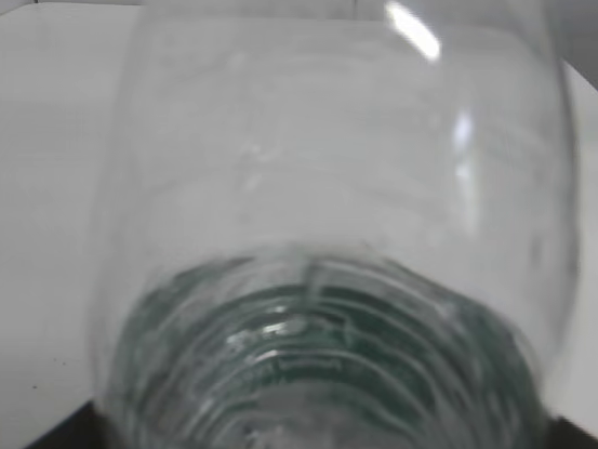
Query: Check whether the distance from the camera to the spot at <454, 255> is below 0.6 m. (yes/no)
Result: yes
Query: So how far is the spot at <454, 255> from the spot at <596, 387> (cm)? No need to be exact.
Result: Just about 8 cm.
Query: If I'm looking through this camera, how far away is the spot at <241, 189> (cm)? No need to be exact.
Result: The camera is 29 cm from the spot at <241, 189>.
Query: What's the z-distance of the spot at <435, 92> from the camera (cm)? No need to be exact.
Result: 40 cm or so.
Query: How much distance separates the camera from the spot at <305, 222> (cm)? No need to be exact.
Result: About 26 cm from the camera.
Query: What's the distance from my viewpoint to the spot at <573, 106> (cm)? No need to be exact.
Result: Looks like 40 cm.
